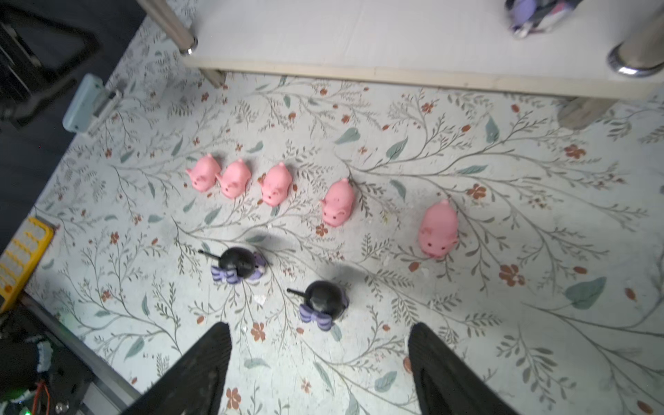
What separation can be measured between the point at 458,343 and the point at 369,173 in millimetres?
172

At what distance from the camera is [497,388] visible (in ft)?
0.608

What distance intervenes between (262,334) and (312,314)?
3.57 inches

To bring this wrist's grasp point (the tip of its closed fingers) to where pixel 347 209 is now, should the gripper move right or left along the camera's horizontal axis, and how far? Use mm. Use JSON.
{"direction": "right", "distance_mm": 29}

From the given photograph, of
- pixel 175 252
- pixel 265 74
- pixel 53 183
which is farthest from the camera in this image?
pixel 53 183

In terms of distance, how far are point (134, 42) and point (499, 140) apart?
70.1 centimetres

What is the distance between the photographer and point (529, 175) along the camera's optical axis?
0.728 ft

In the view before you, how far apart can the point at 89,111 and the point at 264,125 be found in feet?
1.189

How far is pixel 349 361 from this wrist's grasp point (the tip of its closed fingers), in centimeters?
15.8

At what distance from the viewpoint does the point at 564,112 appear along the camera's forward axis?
22.1cm

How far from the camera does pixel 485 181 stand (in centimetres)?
23.2

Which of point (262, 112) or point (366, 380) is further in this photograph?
point (262, 112)

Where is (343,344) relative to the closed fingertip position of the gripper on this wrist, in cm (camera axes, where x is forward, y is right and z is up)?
(13.2, 2.4, -7.9)

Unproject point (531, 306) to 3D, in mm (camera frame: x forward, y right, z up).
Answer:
(194, 177, -81)

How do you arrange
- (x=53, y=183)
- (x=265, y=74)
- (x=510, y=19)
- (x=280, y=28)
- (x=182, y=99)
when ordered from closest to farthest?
(x=510, y=19) → (x=280, y=28) → (x=265, y=74) → (x=182, y=99) → (x=53, y=183)

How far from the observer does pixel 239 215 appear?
0.303m

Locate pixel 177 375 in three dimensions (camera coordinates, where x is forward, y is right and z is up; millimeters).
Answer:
(66, -41, -46)

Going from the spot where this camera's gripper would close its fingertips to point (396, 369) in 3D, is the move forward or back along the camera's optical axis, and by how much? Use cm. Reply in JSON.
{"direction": "forward", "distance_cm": 11.4}

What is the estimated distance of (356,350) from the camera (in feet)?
0.726

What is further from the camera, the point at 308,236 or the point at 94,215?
the point at 94,215

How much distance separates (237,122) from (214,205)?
12.3 centimetres

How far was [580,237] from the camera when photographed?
0.649 ft

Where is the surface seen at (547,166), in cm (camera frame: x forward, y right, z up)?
(22.0, 21.6, 3.2)

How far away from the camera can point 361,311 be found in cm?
23.0

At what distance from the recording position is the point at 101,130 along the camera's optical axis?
44.6 centimetres

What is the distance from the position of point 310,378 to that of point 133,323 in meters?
0.244

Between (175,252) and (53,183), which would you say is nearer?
(175,252)
